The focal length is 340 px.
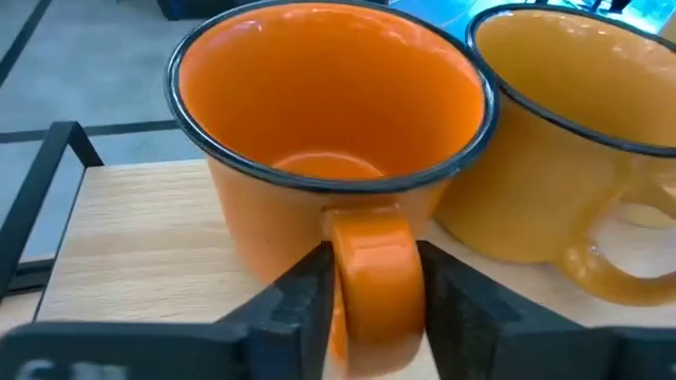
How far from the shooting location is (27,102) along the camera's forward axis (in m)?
1.497

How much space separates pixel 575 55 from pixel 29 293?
1.438ft

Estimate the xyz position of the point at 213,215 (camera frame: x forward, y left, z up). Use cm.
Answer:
(18.8, 7.0, -1.3)

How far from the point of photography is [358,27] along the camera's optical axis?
151mm

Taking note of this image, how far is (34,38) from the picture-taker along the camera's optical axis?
5.886 ft

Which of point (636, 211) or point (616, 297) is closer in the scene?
point (616, 297)

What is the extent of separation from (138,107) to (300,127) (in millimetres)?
1693

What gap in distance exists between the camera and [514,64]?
0.618 ft

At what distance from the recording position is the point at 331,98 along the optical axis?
6.85 inches

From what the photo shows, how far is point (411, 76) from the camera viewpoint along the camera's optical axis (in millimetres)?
152

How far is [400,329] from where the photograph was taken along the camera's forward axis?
0.089 meters

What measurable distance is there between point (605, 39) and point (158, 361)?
236 millimetres

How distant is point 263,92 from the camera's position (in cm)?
15.8

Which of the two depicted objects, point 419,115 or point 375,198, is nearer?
point 375,198

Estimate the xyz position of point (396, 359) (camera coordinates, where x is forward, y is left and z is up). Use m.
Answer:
(0.096, -0.016, -0.047)

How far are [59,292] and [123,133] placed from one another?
5.116 feet

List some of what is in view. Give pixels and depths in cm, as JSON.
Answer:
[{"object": "shelf", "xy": [127, 222], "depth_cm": 18.0}, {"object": "orange mug", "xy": [317, 116], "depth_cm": 18.1}, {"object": "amber-brown mug", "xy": [570, 137], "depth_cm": 12.9}]

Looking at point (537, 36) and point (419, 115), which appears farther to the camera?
point (537, 36)
